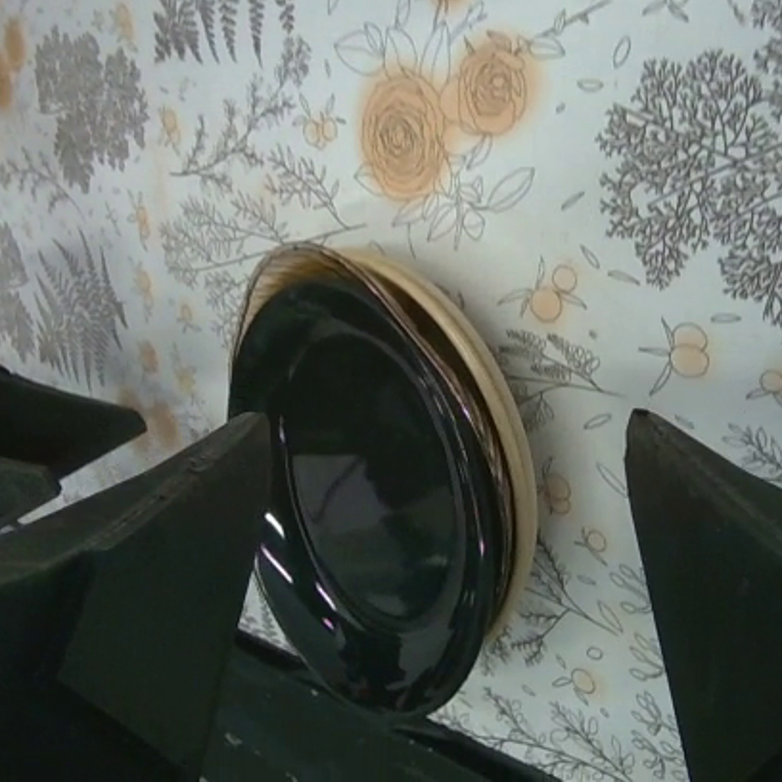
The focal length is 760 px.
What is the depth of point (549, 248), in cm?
22.5
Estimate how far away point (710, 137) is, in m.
0.186
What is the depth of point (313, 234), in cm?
29.7
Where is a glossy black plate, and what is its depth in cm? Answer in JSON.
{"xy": [380, 570], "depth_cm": 26.6}
